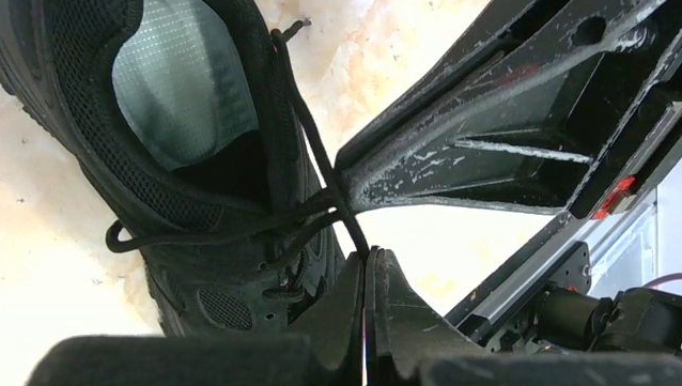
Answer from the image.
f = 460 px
How much distance separates the camera from the surface at (365,306)?
Around 9.8 cm.
In this picture, how far from the camera is the surface at (205,127)?
20.3 cm or so.
How far is the surface at (388,235) from where the picture was taken?
I'd say 34.6 cm.
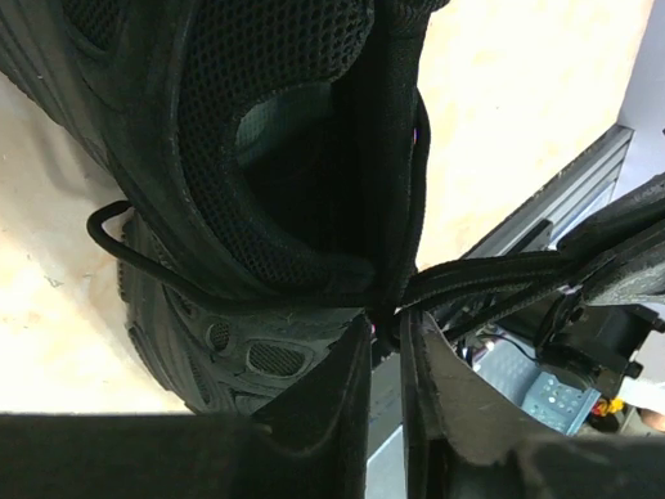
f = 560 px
How much distance separates the camera from the surface at (284,76)?
Around 9.7 cm.
In this picture, how far from the camera is the surface at (234,234)?
13.1 cm or so.
How far is the surface at (306,323) from where the picture was taken?
I'd say 16.1 cm.
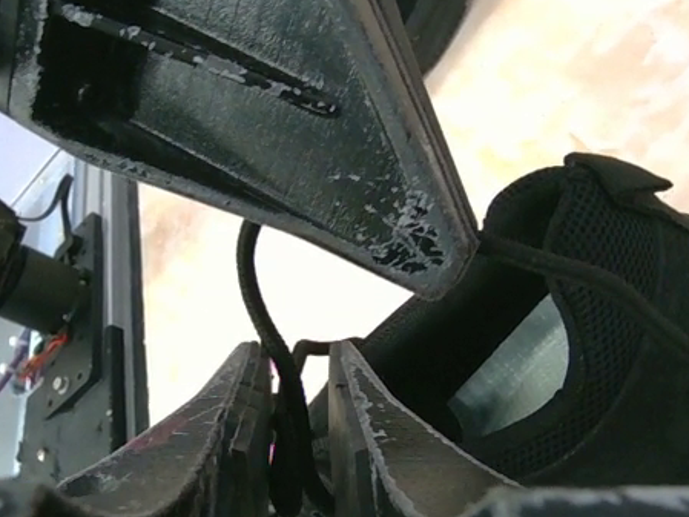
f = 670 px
How much distance separates the camera from the surface at (402,395)?
Around 19.9 cm.
In this picture, how far from the camera is the surface at (342,227)?
11.7 cm or so.
How far is the surface at (520,34) from where the picture was taken?
I'd say 35.0 cm.
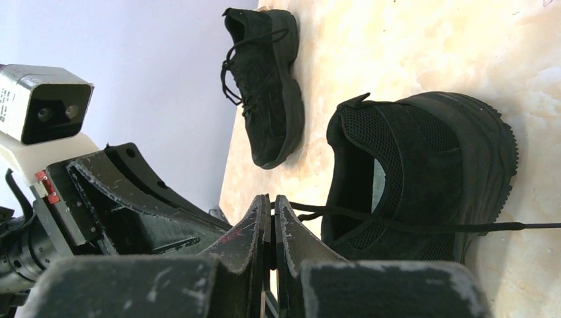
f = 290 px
How much distance separates the camera from the surface at (356,231)?
Around 18.0 cm.
In this picture, how far from the camera is the surface at (335,194)?
21.8 cm or so.
How far is the surface at (131,91) from where the picture was taken?
I'd say 67.0 cm.
